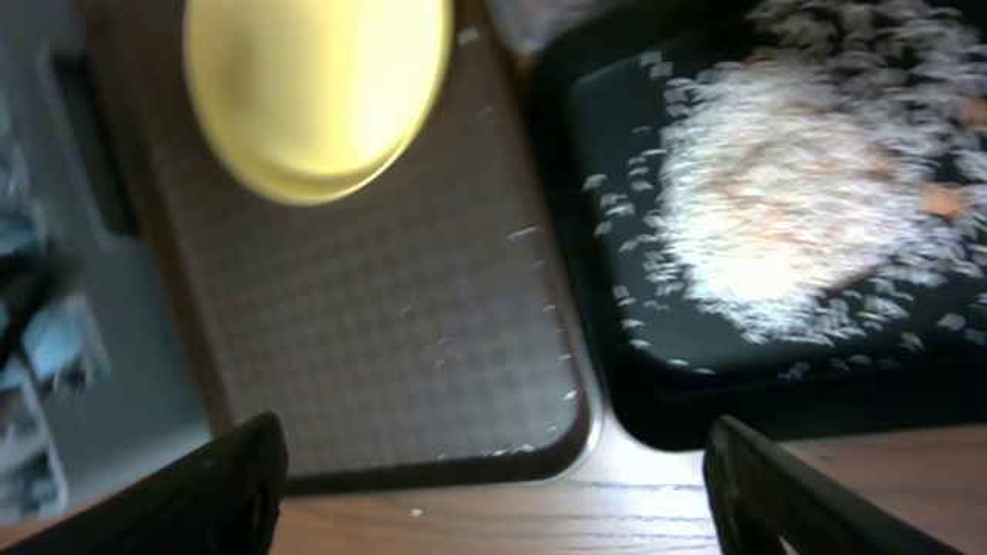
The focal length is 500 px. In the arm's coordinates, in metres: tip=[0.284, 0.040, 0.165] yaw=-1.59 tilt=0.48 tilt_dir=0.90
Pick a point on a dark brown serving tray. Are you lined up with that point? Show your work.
Dark brown serving tray: at (375, 313)
Going straight down, the gripper lands at: (622, 299)
Offset right in the image ≈ -0.151 m
Offset up in the image ≈ -0.022 m
Image right, in the arm's axes = (cos(yaw), sin(yaw)) = (cos(-1.59), sin(-1.59)) = (-0.019, -1.000)
Image up, in the arm's axes = (-sin(yaw), cos(yaw)) = (1.000, -0.019)
Move = offset right · image right + offset up · image up = -0.151 · (-0.019, -1.000) + (-0.022) · (1.000, -0.019) = (-0.019, 0.151) m
Target = tip + move = (0.284, 0.040) + (-0.019, 0.151) = (0.265, 0.191) m
Length of the move = √((-0.019)² + 0.151²) = 0.152 m
Lined up (within 0.02 m)? 0.152 ≥ 0.02, so no
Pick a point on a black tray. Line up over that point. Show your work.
Black tray: at (597, 117)
Going straight down, the gripper lands at: (622, 299)
Offset right in the image ≈ -0.015 m
Offset up in the image ≈ 0.090 m
Image right, in the arm's axes = (cos(yaw), sin(yaw)) = (cos(-1.59), sin(-1.59)) = (-0.019, -1.000)
Image up, in the arm's axes = (-sin(yaw), cos(yaw)) = (1.000, -0.019)
Move = offset right · image right + offset up · image up = -0.015 · (-0.019, -1.000) + 0.090 · (1.000, -0.019) = (0.090, 0.013) m
Target = tip + move = (0.284, 0.040) + (0.090, 0.013) = (0.374, 0.053) m
Length of the move = √(0.090² + 0.013²) = 0.091 m
Already lined up (within 0.02 m)? 0.091 ≥ 0.02, so no
